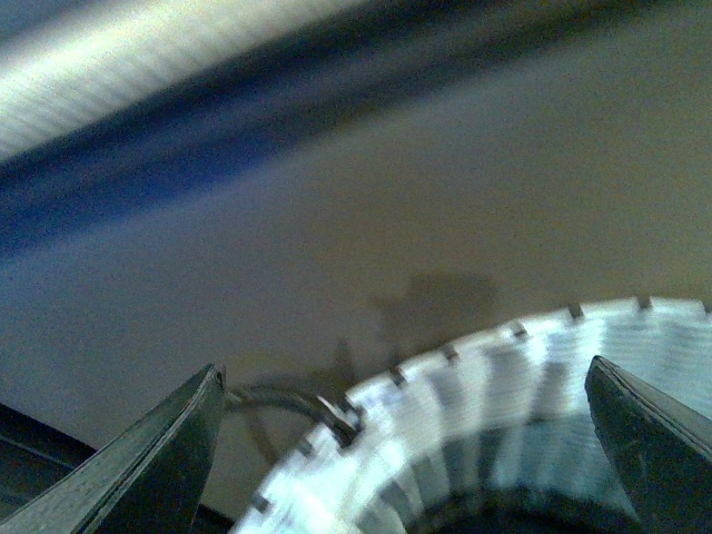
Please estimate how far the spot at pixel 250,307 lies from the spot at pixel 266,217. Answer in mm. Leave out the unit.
60
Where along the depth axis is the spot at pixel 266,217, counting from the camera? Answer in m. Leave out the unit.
0.199
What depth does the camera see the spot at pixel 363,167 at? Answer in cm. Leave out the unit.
19.1
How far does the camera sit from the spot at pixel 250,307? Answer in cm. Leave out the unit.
23.8
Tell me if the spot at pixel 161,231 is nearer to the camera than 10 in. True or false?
True
